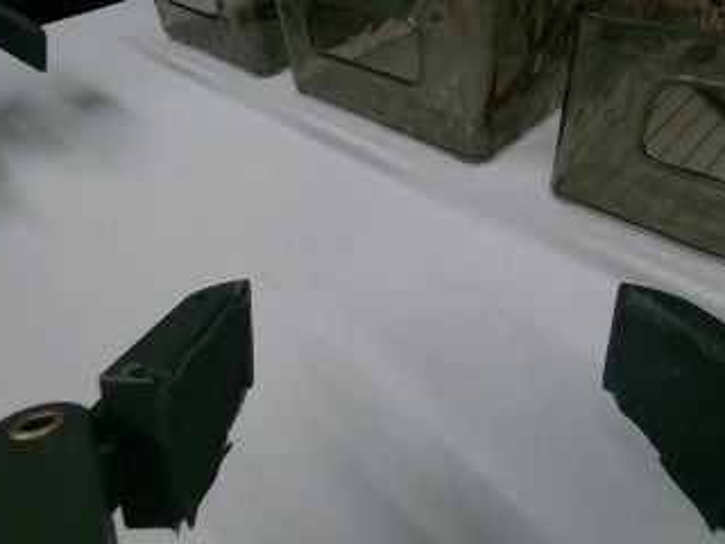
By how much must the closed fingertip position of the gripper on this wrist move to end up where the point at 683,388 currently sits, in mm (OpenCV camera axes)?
(37, 12, -37)

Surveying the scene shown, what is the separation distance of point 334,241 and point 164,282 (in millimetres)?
72

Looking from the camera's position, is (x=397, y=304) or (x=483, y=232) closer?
(x=397, y=304)

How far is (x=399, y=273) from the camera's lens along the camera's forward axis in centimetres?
19.2

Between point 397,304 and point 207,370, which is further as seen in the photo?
point 397,304

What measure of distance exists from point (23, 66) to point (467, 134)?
0.398 meters

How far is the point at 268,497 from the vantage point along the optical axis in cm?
13.7

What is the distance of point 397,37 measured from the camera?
229mm

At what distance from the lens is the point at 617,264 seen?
180mm

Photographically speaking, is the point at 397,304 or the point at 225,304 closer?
the point at 225,304

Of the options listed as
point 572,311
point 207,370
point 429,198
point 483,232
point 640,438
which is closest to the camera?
point 207,370

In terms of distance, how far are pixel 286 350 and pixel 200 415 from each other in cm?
10.0

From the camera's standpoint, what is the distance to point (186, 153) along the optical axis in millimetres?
281

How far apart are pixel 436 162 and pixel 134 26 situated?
0.374 metres

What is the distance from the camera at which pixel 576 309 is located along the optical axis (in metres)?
0.168

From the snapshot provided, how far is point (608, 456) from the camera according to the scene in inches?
5.16

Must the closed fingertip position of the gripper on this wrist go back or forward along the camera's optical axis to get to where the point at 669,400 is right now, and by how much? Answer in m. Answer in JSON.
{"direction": "back", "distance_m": 0.034}

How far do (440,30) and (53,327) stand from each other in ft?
0.649

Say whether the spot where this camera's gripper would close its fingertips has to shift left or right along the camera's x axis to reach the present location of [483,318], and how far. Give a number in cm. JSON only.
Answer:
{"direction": "right", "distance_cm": 2.9}

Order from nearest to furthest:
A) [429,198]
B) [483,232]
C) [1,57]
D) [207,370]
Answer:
[207,370]
[483,232]
[429,198]
[1,57]

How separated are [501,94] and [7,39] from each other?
284mm

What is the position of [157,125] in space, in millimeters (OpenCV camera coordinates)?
(-127, -91, 311)

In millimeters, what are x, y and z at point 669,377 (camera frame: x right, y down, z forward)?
(50, 17, 78)

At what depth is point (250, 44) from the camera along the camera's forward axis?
32.7 cm

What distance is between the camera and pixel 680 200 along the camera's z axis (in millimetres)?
173

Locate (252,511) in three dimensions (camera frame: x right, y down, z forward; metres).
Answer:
(-0.030, 0.065, 0.135)

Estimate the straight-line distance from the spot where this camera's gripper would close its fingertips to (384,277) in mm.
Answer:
79
